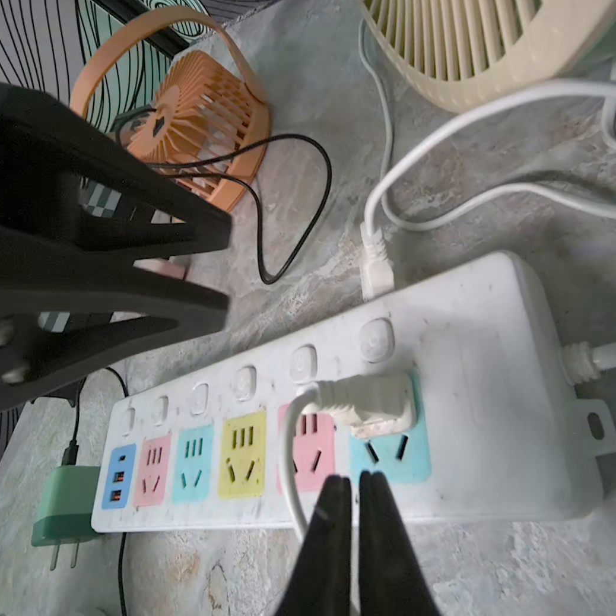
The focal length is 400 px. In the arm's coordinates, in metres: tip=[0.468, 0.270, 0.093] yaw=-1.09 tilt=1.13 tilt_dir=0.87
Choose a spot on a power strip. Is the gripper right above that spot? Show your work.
Power strip: pixel (496, 456)
Spot straight below the gripper: (438, 499)
Offset right in the image ≈ 0.021 m
Offset up in the image ≈ 0.010 m
Image right, in the arm's axes = (cos(yaw), sin(yaw)) = (cos(-1.09), sin(-1.09)) = (0.462, -0.887)
Image up, in the arm's axes = (-sin(yaw), cos(yaw)) = (0.887, 0.462)
Move = offset right × image right + offset up × image up = 0.021 × (0.462, -0.887) + 0.010 × (0.887, 0.462) = (0.019, -0.014) m
Goal = tip + move = (0.468, 0.270) + (0.019, -0.014) = (0.487, 0.256) m
Length of the move = √(0.019² + (-0.014)²) = 0.024 m
Lined up (within 0.02 m)? 0.024 ≥ 0.02, so no
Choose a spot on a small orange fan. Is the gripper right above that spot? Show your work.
Small orange fan: pixel (207, 119)
Spot straight below the gripper: (438, 499)
Offset right in the image ≈ -0.149 m
Offset up in the image ≈ 0.239 m
Image right, in the arm's axes = (cos(yaw), sin(yaw)) = (cos(-1.09), sin(-1.09)) = (0.462, -0.887)
Image up, in the arm's axes = (-sin(yaw), cos(yaw)) = (0.887, 0.462)
Move = offset right × image right + offset up × image up = -0.149 × (0.462, -0.887) + 0.239 × (0.887, 0.462) = (0.143, 0.243) m
Goal = tip + move = (0.468, 0.270) + (0.143, 0.243) = (0.611, 0.513) m
Length of the move = √(0.143² + 0.243²) = 0.282 m
Lined up (within 0.02 m)? 0.282 ≥ 0.02, so no
